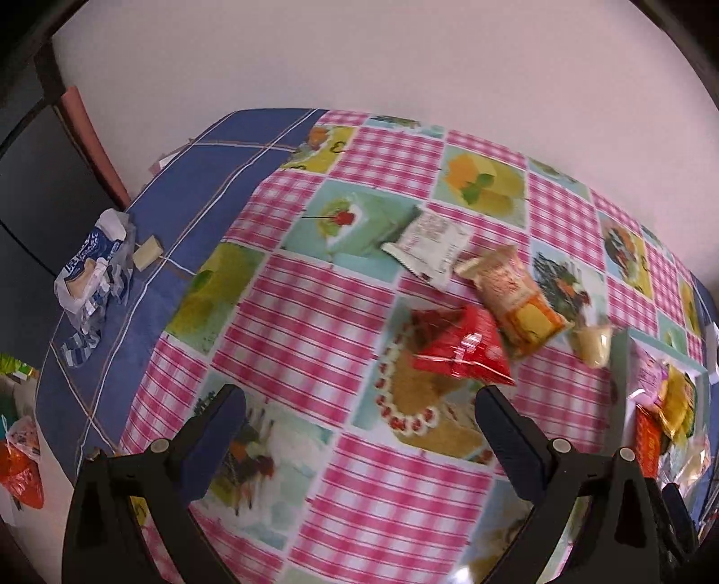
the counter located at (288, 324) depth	22.1 centimetres.
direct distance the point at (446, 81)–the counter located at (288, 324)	38.3 centimetres.
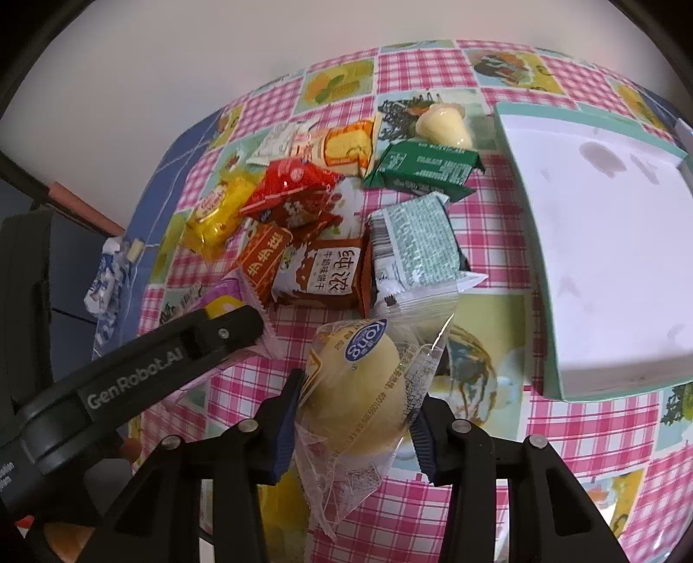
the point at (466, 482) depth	5.1 centimetres.
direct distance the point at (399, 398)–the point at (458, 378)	7.3 centimetres.
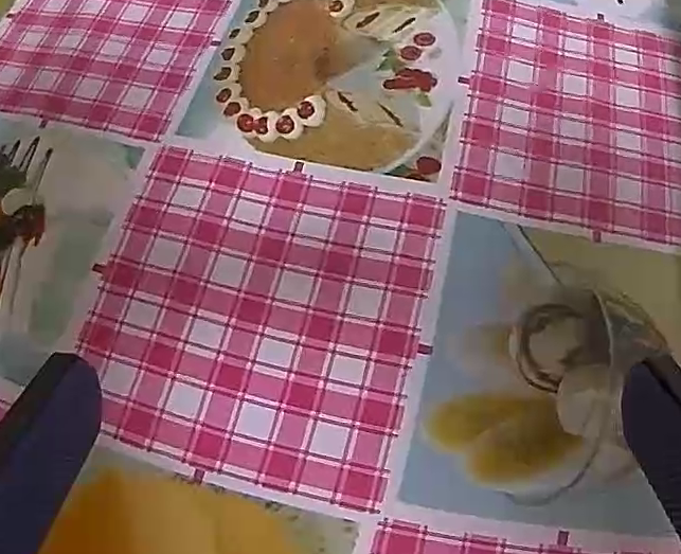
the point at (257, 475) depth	21.1 centimetres.
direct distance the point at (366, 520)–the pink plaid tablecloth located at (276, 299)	8.5 centimetres.
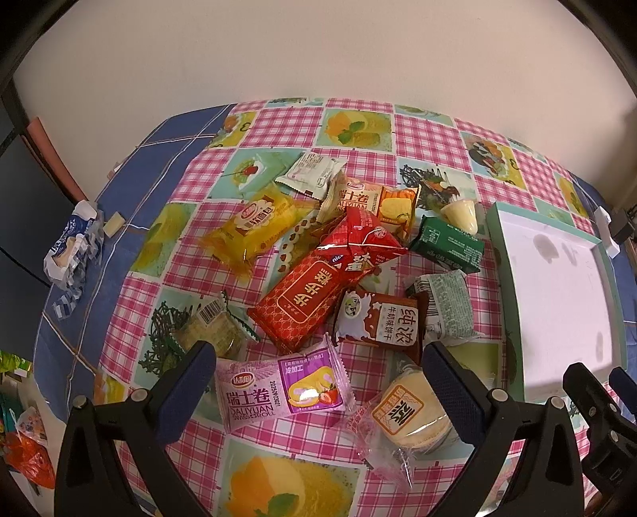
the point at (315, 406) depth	15.4 centimetres.
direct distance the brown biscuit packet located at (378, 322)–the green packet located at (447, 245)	10.5 centimetres.
